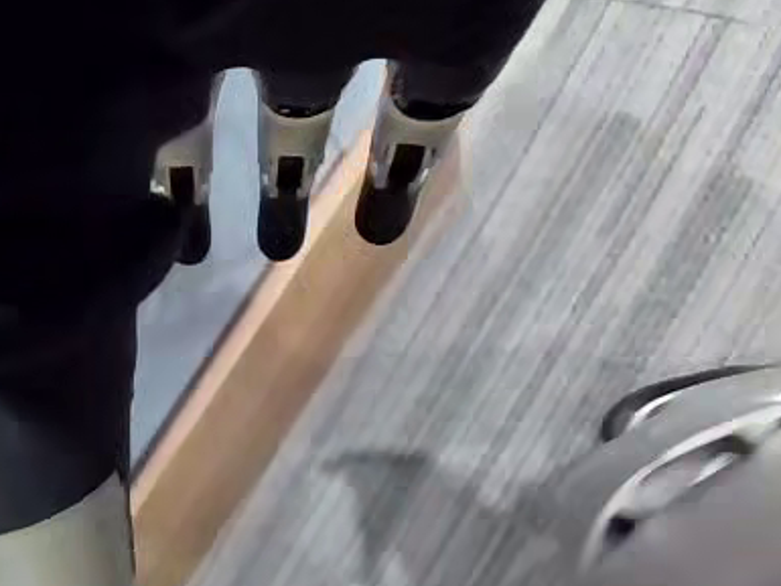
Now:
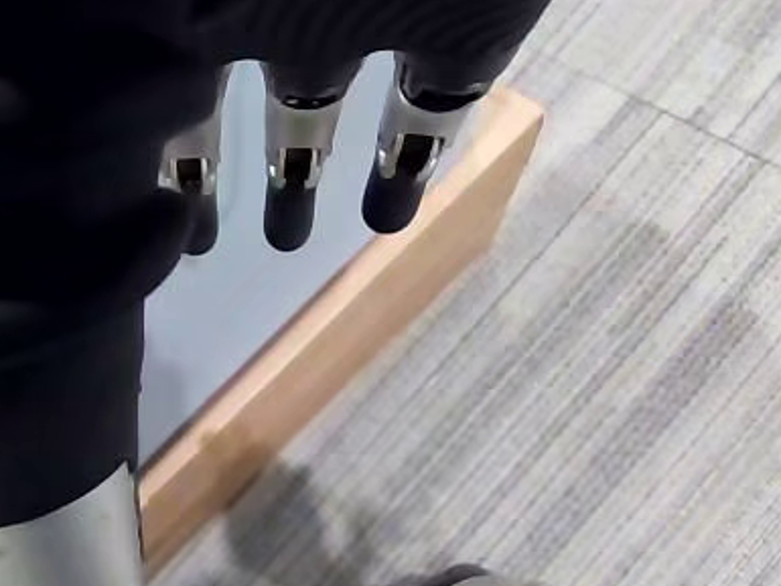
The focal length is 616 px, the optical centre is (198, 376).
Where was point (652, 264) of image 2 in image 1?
[629, 155]
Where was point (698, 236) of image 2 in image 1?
[673, 114]
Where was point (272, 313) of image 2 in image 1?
[225, 290]
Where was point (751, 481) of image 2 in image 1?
[776, 351]
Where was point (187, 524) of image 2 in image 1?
[210, 502]
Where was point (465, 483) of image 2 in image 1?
[478, 414]
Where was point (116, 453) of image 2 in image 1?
on the gripper
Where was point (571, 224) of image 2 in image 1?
[538, 135]
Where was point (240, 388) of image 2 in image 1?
[218, 365]
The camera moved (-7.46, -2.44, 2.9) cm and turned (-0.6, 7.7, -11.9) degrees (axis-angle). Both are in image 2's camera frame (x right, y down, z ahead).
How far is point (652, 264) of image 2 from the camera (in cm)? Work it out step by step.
In image 1: (629, 155)
Lens distortion: small
Corrected for the turn = (629, 155) rotated by (0.6, -7.7, 11.9) degrees = (550, 244)
Parallax in x = 550 - 652 = -102 px
Pixels from centre = 550 - 198 = 352 px
Depth = (focal length × move right - pixels from centre × move ahead) / parallax = (616 × (-7.46) - 352 × 2.9) / (-102) = (-4595.36 - 1020.8) / (-102) = -5616.16 / (-102) = 55.1 cm
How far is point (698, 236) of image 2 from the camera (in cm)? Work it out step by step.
In image 1: (673, 114)
Lens distortion: small
Corrected for the turn = (673, 114) rotated by (0.6, -7.7, 11.9) degrees = (593, 217)
Parallax in x = 593 - 698 = -105 px
Pixels from centre = 593 - 198 = 395 px
Depth = (focal length × move right - pixels from centre × move ahead) / parallax = (616 × (-7.46) - 395 × 2.9) / (-105) = (-4595.36 - 1145.5) / (-105) = -5740.86 / (-105) = 54.7 cm
